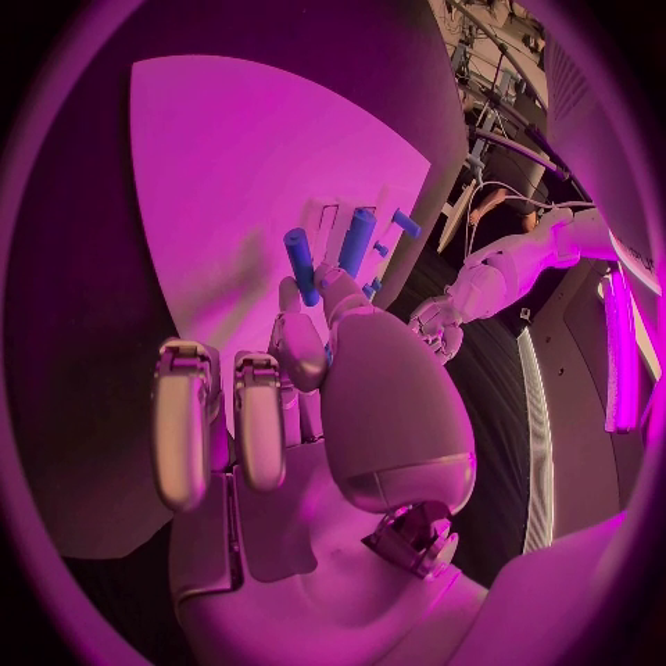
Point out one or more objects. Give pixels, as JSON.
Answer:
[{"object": "small blue cylinder", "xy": [301, 267]}]

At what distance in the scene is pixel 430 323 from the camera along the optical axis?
37.3cm

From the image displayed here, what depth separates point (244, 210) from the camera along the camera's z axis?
0.097 m

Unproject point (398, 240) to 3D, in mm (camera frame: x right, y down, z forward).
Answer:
(156, -161, 376)

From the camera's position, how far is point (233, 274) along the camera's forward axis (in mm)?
116

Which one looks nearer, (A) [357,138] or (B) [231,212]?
(B) [231,212]

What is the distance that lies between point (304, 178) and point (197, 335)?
11.9 cm

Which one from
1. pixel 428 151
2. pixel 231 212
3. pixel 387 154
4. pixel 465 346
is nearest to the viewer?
pixel 231 212

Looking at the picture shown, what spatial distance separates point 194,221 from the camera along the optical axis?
77 millimetres

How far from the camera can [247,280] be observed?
0.130 m

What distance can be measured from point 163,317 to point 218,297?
0.040 metres

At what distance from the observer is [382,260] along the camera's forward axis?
1.082 ft

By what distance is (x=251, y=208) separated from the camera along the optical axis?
10.0 cm

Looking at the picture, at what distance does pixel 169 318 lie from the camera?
94mm

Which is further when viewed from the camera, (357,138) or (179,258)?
(357,138)

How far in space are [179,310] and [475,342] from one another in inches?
81.39

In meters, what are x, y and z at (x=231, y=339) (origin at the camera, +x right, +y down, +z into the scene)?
(-0.084, 0.005, 0.149)

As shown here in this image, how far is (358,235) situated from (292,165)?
0.262ft
